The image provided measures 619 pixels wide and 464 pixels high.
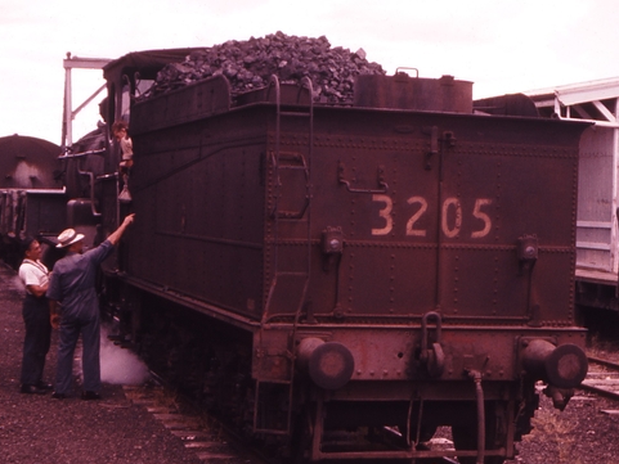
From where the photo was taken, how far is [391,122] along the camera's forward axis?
776 centimetres

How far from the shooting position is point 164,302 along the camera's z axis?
11455 millimetres

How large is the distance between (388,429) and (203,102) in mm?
3460

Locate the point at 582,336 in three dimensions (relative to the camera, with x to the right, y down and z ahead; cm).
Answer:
(203, 77, 795)

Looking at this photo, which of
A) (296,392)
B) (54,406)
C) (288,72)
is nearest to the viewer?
(296,392)

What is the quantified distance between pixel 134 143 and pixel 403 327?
5495 mm

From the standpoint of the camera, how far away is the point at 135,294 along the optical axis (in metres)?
12.5

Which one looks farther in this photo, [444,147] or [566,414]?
[566,414]

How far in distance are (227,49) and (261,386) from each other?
11.4 feet

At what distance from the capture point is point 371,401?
311 inches

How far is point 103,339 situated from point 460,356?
29.5 ft

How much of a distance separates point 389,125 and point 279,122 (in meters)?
0.83

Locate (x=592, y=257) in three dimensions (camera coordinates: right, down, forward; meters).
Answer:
(5.38, 0.49, 20.33)

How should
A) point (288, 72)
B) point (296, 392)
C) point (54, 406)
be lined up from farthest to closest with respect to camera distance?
point (54, 406), point (288, 72), point (296, 392)

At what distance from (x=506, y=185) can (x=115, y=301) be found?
7995 mm

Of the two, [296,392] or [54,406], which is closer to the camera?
[296,392]

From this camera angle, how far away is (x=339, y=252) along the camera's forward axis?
7.64 m

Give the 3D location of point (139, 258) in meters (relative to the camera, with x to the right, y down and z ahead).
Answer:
(-1.90, 0.30, 12.14)

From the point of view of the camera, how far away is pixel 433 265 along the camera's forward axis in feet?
25.9

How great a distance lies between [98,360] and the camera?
1151cm

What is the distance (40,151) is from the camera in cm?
3286

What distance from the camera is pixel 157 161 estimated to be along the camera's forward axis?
11093 mm

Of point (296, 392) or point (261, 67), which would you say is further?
point (261, 67)
